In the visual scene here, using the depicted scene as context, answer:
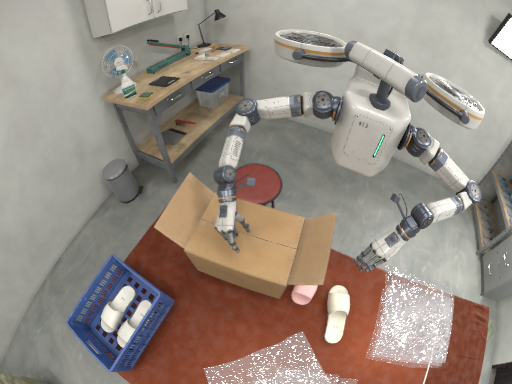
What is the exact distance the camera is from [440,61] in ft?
4.21

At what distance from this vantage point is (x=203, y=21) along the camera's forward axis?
6.310 feet

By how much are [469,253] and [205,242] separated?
101.62 inches

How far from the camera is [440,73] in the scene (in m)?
1.36

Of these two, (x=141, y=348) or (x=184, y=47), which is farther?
(x=184, y=47)

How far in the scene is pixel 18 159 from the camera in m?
0.92

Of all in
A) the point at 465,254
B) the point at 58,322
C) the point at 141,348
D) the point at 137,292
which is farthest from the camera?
the point at 465,254

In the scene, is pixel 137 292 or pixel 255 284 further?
pixel 137 292

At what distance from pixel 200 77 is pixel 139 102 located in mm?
644

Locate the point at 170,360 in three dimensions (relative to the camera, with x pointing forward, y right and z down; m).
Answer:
(0.664, -0.344, 0.678)

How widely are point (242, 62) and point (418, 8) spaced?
6.360 ft

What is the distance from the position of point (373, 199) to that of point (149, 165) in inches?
91.37

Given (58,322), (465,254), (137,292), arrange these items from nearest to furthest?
(137,292) < (58,322) < (465,254)

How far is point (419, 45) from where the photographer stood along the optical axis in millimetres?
1306

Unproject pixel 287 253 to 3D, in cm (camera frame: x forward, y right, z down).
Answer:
(73.4, 10.8, 21.0)

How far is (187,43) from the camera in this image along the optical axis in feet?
6.72

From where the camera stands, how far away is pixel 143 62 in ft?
5.50

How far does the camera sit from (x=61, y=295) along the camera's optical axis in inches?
49.51

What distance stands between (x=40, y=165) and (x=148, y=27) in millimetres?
1534

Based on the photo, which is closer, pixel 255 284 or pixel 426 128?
pixel 255 284

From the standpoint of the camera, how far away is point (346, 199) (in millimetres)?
1930

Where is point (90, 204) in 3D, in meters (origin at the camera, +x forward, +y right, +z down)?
(1.731, -1.605, 0.121)

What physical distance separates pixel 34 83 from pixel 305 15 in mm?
2366
